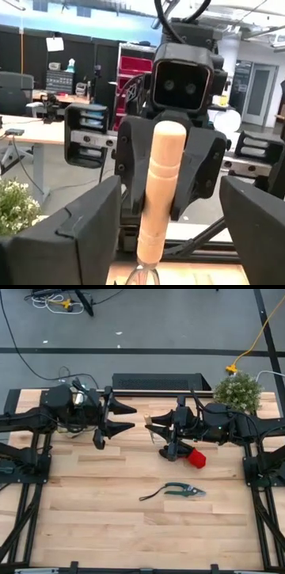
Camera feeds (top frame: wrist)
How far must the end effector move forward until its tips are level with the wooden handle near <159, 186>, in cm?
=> 2.6 centimeters
